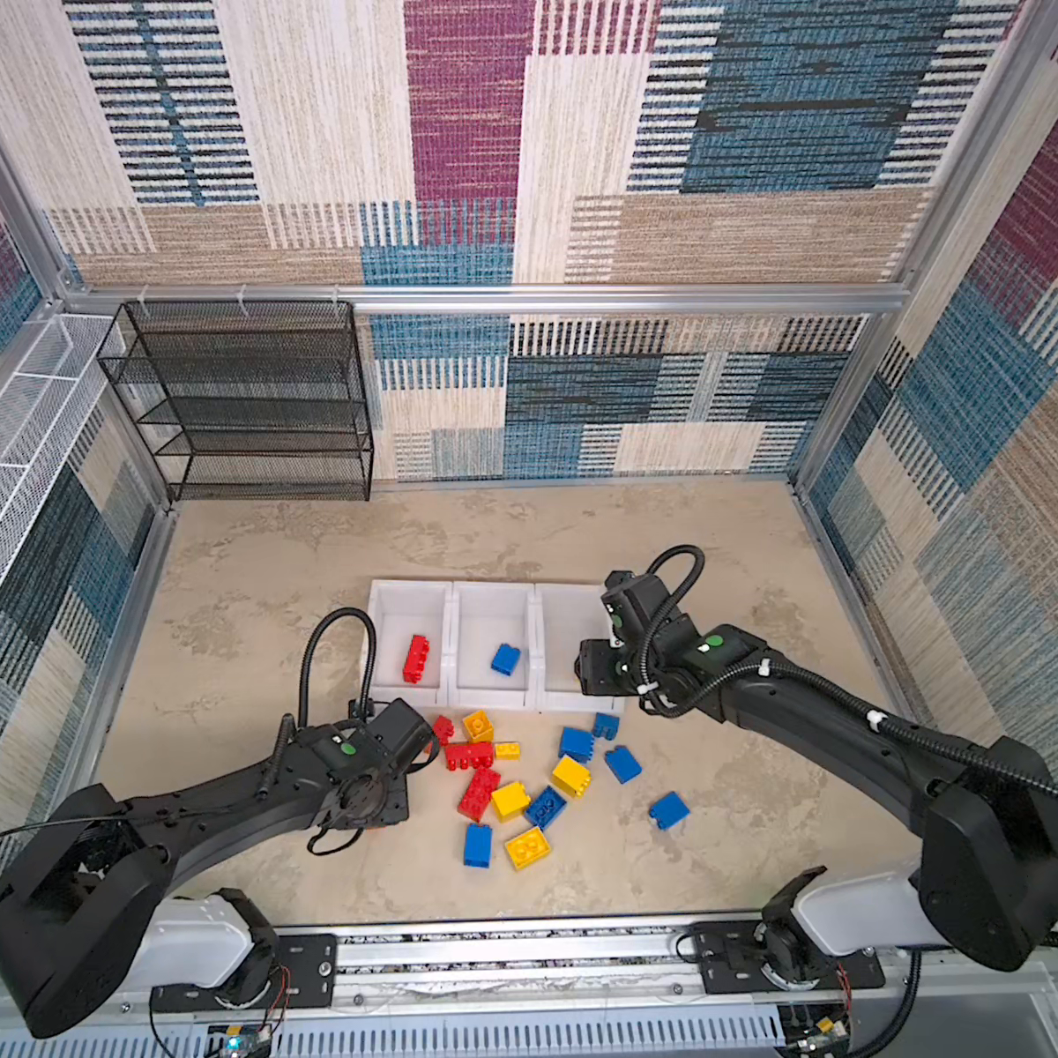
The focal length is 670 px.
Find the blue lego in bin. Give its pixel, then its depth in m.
(506, 659), 0.996 m
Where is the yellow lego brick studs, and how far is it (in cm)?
(480, 729), 89.4 cm
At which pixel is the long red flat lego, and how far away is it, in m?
(462, 756), 0.878 m
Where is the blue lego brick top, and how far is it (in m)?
(605, 726), 0.907 m
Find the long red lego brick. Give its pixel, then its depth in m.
(418, 646), 0.993 m
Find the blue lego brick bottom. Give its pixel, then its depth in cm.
(547, 805), 85.4 cm
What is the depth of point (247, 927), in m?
0.641
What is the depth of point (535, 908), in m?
0.792
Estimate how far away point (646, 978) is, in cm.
74.6
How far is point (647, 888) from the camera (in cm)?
80.6
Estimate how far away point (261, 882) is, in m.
0.812
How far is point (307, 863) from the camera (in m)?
0.826
